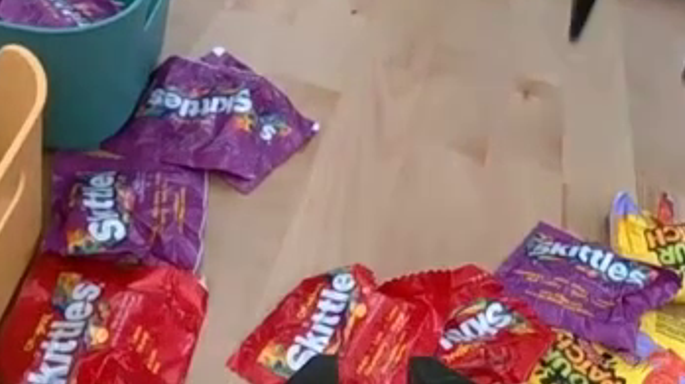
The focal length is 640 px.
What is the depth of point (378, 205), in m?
0.33
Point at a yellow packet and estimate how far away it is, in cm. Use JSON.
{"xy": [670, 243], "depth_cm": 32.4}
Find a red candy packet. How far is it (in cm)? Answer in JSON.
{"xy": [97, 310], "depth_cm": 25.3}
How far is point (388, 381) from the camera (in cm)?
25.4
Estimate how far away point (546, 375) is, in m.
0.27
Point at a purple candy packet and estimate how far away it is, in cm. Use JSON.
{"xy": [587, 288], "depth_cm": 30.0}
